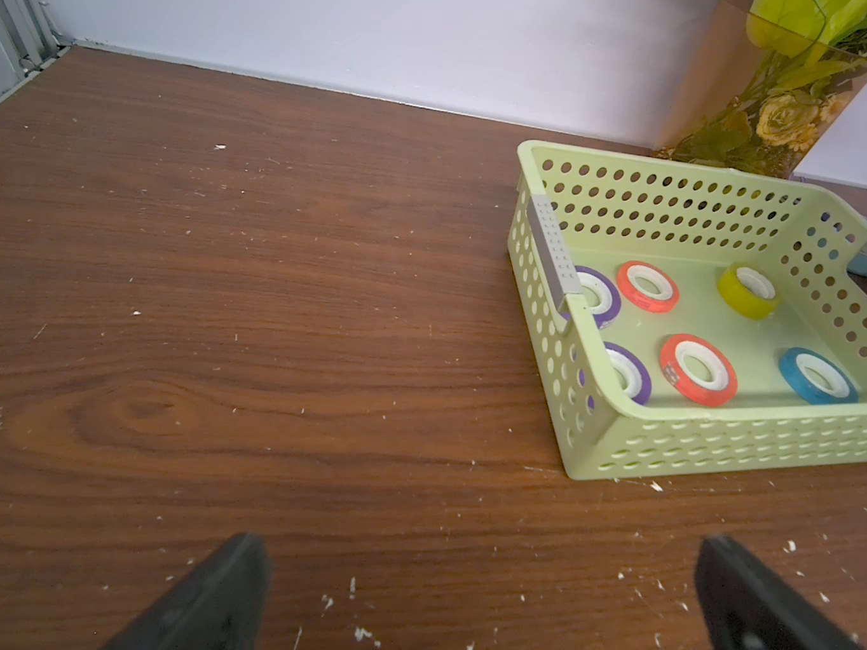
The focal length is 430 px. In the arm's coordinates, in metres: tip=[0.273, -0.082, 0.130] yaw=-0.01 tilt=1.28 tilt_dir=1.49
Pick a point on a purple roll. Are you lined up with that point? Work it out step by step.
Purple roll: pixel (595, 280)
Where the gripper would land if it went straight down: (416, 644)
Offset right in the picture: about 0.117 m
Offset up in the picture: about 0.222 m
Picture right, in the arm's axes = (cos(yaw), sin(yaw)) = (cos(-0.01), sin(-0.01)) = (1.000, -0.010)
Picture up, in the arm's axes = (-sin(yaw), cos(yaw)) = (0.010, 1.000)
Move = offset right * picture right + offset up * picture up = 0.117 * (1.000, -0.010) + 0.222 * (0.010, 1.000) = (0.119, 0.221) m
New position = tip + move = (0.273, -0.082) + (0.119, 0.221) = (0.392, 0.139) m
Distance to move = sqrt(0.119^2 + 0.221^2) = 0.251 m
Lined up (within 0.02 m)? 0.251 >= 0.02, so no
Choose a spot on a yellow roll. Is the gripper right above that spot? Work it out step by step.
Yellow roll: pixel (747, 291)
Where the gripper would land if it went straight down: (416, 644)
Offset right in the picture: about 0.255 m
Offset up in the picture: about 0.233 m
Picture right, in the arm's axes = (cos(yaw), sin(yaw)) = (cos(-0.01), sin(-0.01)) = (1.000, -0.010)
Picture up, in the arm's axes = (-sin(yaw), cos(yaw)) = (0.010, 1.000)
Move = offset right * picture right + offset up * picture up = 0.255 * (1.000, -0.010) + 0.233 * (0.010, 1.000) = (0.257, 0.230) m
New position = tip + move = (0.273, -0.082) + (0.257, 0.230) = (0.530, 0.148) m
Distance to move = sqrt(0.257^2 + 0.230^2) = 0.345 m
Lined up (within 0.02 m)? 0.345 >= 0.02, so no
